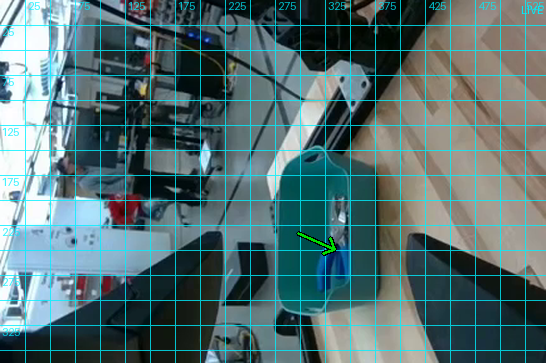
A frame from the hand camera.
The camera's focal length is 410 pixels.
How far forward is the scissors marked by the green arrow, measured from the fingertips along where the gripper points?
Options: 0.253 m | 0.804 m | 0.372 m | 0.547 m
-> 0.372 m
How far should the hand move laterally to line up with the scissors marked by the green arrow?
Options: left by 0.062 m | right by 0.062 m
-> right by 0.062 m
